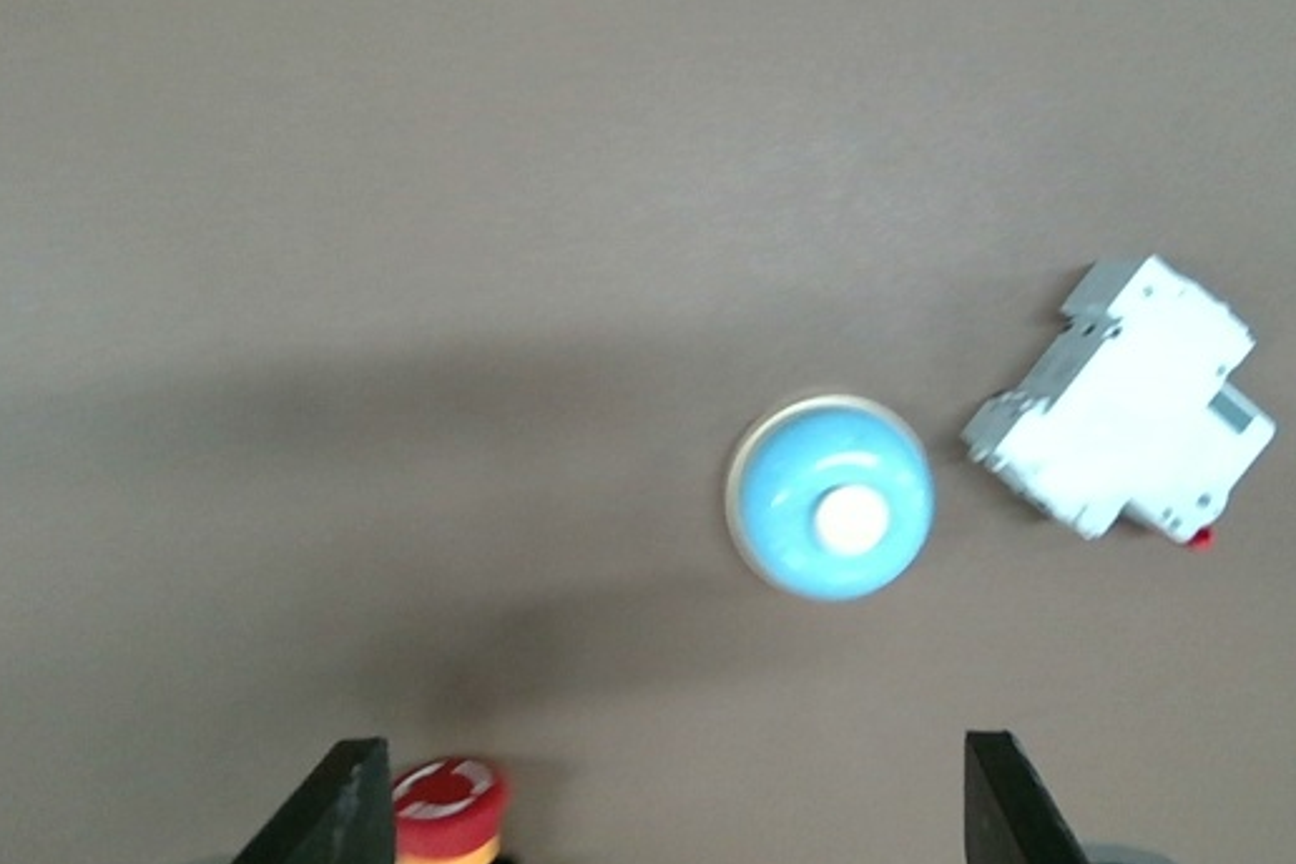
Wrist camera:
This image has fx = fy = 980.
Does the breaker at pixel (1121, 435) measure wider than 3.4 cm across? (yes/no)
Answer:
yes
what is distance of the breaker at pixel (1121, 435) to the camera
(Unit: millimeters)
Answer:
I'd estimate 286 mm.
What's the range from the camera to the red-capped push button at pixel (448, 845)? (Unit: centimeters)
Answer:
Roughly 28.3 cm.
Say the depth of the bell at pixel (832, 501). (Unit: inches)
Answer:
10.8 in, roughly.
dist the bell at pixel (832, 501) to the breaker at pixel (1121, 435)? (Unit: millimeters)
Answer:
They're about 89 mm apart.
